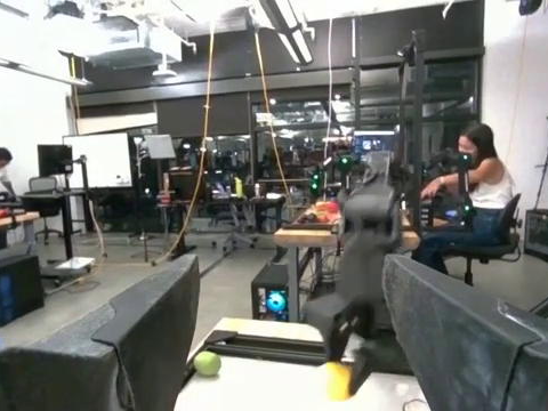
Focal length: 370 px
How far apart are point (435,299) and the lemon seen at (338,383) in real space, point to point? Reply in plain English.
roughly 56 cm
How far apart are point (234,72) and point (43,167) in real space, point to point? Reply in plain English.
roughly 265 cm
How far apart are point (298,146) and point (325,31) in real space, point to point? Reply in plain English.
roughly 148 cm
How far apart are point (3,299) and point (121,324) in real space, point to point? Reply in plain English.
roughly 350 cm
